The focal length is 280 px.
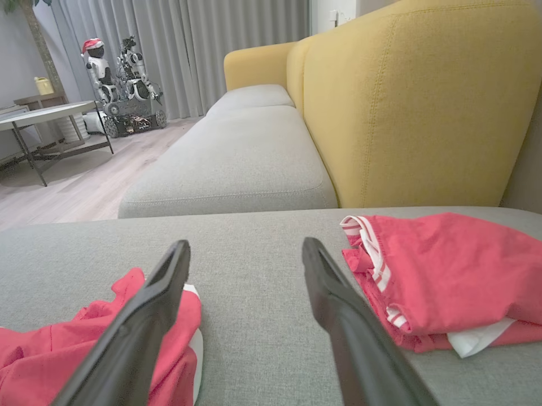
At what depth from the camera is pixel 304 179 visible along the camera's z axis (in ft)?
2.31

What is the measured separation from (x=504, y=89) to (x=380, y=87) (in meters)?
0.20

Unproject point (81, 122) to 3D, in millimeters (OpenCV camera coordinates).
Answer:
(-2260, -970, 3160)

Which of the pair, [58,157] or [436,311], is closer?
[436,311]

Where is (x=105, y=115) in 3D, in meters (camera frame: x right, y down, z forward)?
(-1.914, -1.021, 3.099)

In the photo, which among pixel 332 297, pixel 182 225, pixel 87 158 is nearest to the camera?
pixel 332 297

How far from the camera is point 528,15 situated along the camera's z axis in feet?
1.57

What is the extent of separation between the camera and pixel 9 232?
0.52 metres

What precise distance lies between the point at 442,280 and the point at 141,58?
3709mm

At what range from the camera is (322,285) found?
0.283 ft

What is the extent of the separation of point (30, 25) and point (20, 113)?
119.9 cm

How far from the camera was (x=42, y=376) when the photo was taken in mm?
162

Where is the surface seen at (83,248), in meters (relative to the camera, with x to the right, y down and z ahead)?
(-0.303, 0.073, 0.414)

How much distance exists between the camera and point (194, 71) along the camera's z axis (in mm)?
3593

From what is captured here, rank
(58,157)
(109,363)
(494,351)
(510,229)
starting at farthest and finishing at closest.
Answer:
1. (58,157)
2. (510,229)
3. (494,351)
4. (109,363)

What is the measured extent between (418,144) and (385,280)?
37.9 centimetres

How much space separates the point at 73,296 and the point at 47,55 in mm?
3737

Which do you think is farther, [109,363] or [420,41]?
[420,41]

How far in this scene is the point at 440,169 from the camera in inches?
22.49

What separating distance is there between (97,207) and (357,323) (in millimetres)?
1695

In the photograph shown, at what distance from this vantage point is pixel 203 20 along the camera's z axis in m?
3.35

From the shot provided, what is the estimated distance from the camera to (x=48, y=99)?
8.494ft

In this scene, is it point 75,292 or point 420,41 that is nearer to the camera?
point 75,292
